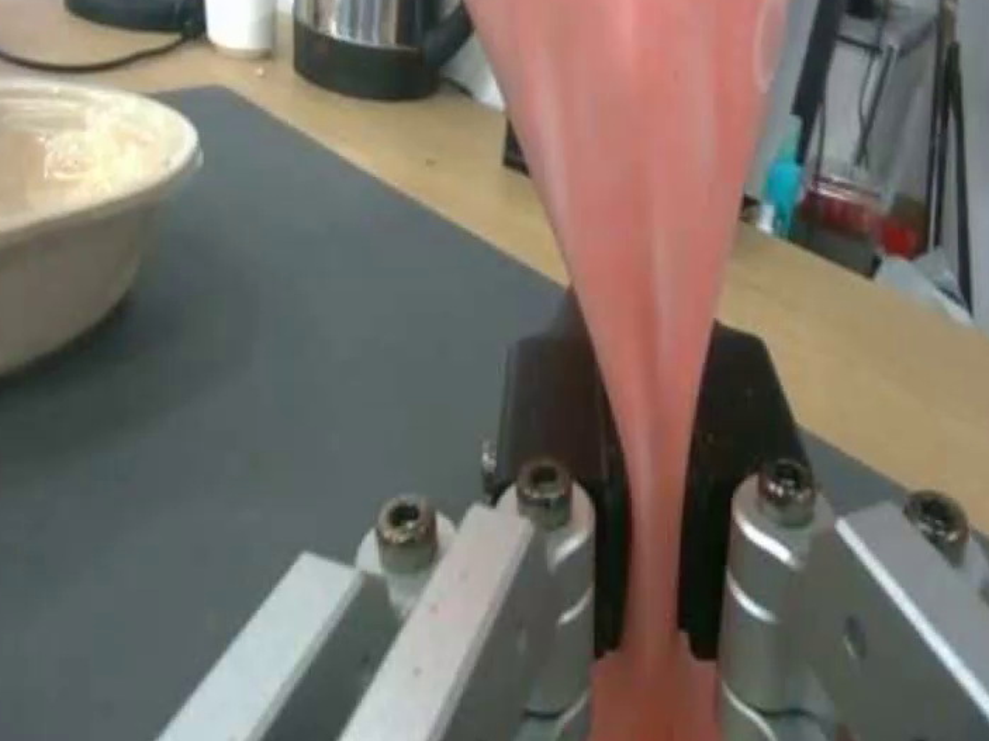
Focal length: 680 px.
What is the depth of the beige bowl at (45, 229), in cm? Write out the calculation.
Real size: about 13.9 cm
Opposite edges: (45, 82), (45, 353)
Size in the image = 353 - 82 = 271 px
Depth = focal length * real size / size in the image = 680 * 13.9 / 271 = 34.9 cm
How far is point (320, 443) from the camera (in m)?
0.319
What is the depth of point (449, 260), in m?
0.475
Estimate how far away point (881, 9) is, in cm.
168.6
